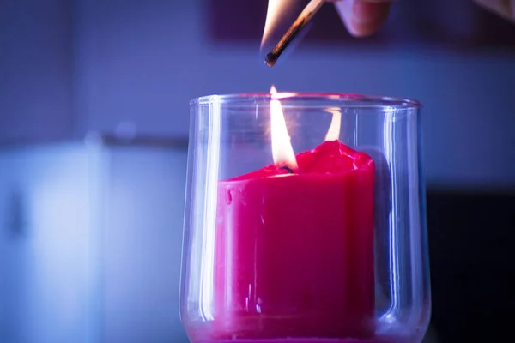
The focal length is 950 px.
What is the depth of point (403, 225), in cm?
34.9
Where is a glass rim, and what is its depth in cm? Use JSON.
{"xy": [310, 97], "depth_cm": 32.8}
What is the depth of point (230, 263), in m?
0.32
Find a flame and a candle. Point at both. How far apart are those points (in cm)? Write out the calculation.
Flame: pixel (281, 135), depth ≈ 33.5 cm
Candle: pixel (297, 246), depth ≈ 31.6 cm
Gap in the image plane ≈ 3.8 cm
Depth gap = 33.5 − 31.6 = 1.9 cm
Straight-line distance = √(gap in the image plane² + depth gap²) = √(3.8² + 1.9²) = 4.2 cm
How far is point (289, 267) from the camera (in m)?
0.32
